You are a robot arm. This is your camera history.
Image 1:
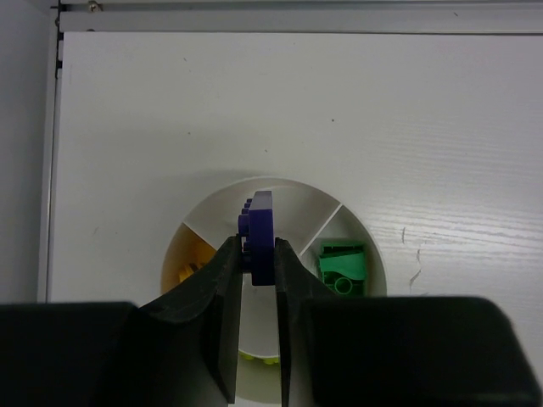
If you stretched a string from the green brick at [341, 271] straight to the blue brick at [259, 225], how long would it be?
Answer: About 4.7 inches.
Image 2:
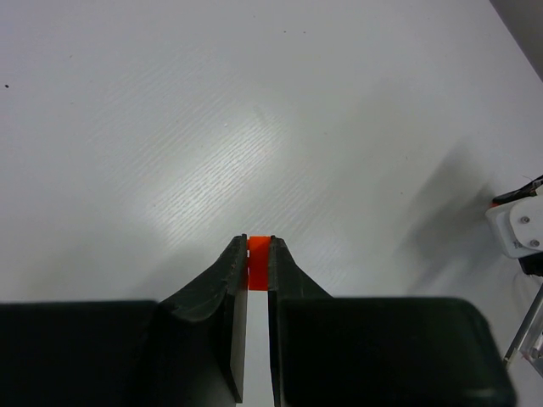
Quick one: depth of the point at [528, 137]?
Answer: About 17.9 inches.
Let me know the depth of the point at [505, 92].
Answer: About 17.6 inches.
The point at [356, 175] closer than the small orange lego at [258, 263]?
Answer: No.
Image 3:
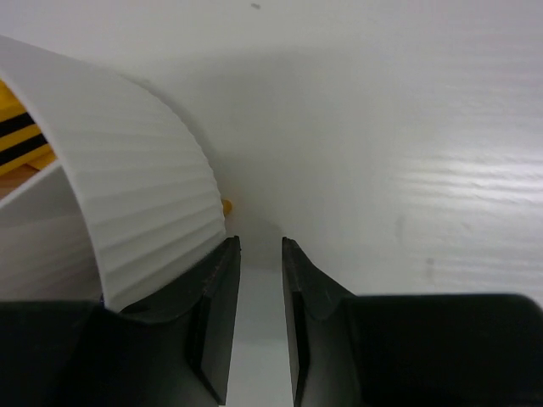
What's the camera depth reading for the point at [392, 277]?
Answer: About 6.0 inches.
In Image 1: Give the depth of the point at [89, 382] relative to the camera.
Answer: About 1.2 inches.
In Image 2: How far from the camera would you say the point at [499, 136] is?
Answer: About 17.0 inches.
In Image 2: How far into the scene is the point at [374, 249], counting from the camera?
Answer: About 13.4 inches.
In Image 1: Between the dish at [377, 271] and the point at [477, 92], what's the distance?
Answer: About 7.4 inches.
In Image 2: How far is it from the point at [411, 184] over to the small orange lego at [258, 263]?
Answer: About 11.4 inches.
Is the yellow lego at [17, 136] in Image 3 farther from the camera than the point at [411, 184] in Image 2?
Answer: No.
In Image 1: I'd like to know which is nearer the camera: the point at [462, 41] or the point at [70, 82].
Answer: The point at [462, 41].
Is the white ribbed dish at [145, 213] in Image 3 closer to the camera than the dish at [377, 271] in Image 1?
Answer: Yes.
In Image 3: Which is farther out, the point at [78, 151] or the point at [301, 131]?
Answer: The point at [301, 131].
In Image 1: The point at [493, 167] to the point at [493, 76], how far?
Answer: About 3.1 inches.
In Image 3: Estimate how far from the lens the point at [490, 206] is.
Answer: About 5.4 inches.
